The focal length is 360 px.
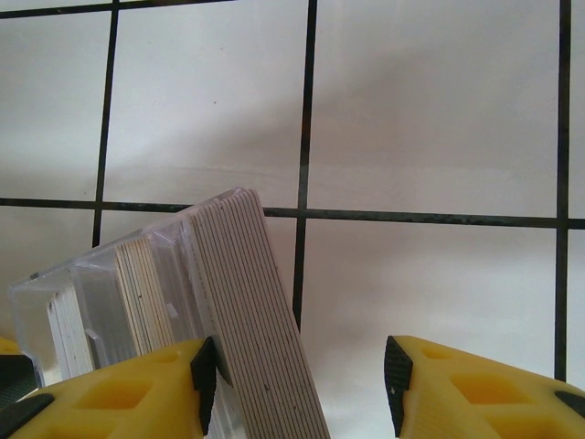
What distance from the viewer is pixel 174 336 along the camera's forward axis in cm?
9.8

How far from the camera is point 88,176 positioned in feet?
0.575

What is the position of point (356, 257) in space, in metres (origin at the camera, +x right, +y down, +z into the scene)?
(0.026, 0.014, 0.149)

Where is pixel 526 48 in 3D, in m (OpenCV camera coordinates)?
(0.092, -0.069, 0.141)

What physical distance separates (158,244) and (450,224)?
10.8 centimetres

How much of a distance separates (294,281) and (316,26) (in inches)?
4.37

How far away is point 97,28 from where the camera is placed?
7.05 inches

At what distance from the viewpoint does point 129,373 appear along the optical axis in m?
0.072

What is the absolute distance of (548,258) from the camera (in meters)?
0.135

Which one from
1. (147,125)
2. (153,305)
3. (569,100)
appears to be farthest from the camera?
(147,125)

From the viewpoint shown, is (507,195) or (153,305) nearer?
(153,305)

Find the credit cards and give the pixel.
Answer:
[250,302]

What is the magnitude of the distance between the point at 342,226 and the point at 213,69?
9.3cm

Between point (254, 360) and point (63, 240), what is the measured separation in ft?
0.460

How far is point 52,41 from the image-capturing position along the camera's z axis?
0.184 meters

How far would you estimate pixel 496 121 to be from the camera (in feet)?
0.464

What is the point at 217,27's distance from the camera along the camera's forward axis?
167 mm

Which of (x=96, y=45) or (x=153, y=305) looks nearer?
(x=153, y=305)
